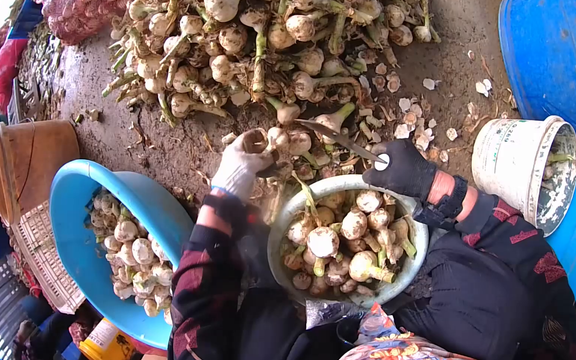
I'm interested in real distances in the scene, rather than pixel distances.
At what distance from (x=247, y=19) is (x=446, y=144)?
1.629 ft

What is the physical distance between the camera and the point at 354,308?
426 mm

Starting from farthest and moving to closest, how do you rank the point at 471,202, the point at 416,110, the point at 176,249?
1. the point at 416,110
2. the point at 176,249
3. the point at 471,202

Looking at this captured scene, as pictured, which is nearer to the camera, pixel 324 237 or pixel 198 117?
pixel 324 237

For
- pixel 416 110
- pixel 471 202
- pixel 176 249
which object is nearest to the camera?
pixel 471 202

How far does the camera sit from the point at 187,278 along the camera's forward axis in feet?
0.92

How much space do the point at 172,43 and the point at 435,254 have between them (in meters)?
0.60

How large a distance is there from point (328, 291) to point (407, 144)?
0.36 m

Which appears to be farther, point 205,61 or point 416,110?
point 416,110

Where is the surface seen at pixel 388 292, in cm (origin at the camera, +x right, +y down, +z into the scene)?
(22.9, 26.3, 44.6)

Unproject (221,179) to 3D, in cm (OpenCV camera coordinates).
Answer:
(-10.5, 0.0, 34.9)

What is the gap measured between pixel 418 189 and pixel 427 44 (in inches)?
15.20

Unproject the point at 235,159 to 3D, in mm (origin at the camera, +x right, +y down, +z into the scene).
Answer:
(-85, -33, 360)

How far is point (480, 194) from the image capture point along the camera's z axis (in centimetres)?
23.1

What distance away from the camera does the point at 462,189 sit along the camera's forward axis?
23.8 cm

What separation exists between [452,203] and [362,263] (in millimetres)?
203

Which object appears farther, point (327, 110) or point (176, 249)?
point (327, 110)

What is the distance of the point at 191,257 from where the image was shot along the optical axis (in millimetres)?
293

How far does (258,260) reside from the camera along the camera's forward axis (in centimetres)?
49.5

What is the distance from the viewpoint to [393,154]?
27.7 cm

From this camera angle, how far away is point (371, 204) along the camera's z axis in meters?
0.40

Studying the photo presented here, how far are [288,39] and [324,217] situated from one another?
1.061 ft

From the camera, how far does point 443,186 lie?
0.25m
